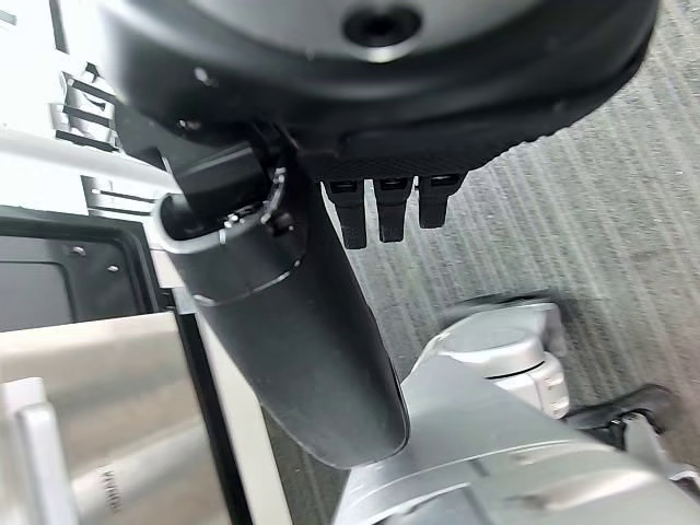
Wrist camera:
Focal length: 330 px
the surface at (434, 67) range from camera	44 mm
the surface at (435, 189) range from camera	121 mm
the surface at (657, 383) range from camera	490 mm
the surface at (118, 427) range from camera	317 mm
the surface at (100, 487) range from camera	280 mm
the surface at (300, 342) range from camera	79 mm
